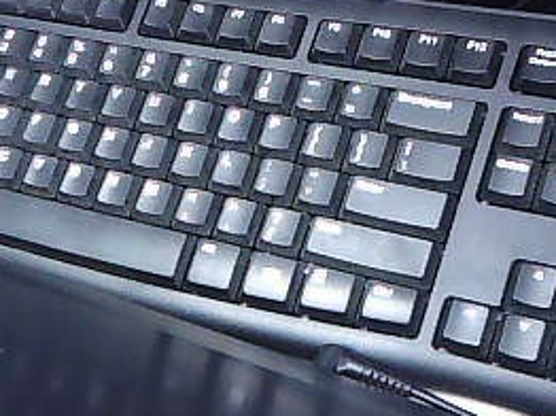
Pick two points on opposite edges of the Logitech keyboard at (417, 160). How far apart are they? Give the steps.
Actual size ≈ 14.1 cm
Edge pixels: (366, 354), (458, 7)
Size in pixels = √((458 − 366)² + (354 − 7)²) = 359 px
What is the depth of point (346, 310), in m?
0.349
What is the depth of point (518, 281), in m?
0.334
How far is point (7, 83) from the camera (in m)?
0.435
